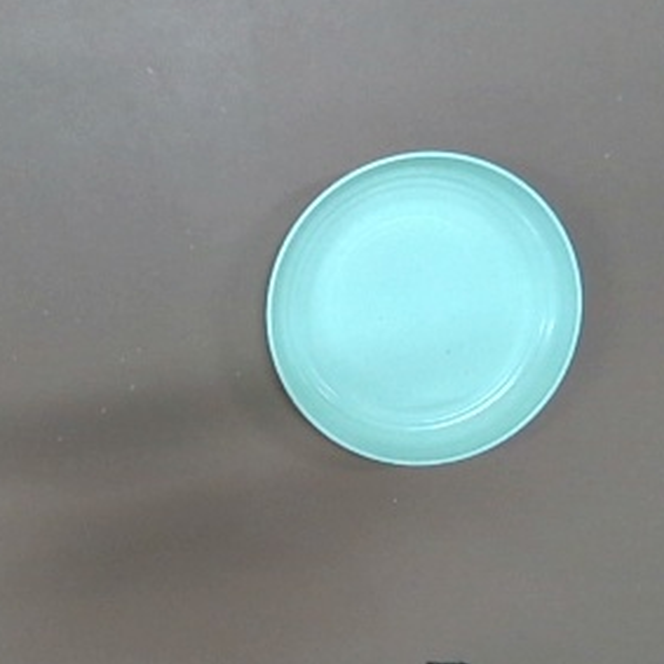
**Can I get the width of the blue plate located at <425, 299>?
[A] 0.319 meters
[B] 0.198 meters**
[B] 0.198 meters

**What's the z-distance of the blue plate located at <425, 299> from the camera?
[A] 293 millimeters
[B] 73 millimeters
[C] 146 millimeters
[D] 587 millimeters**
[D] 587 millimeters

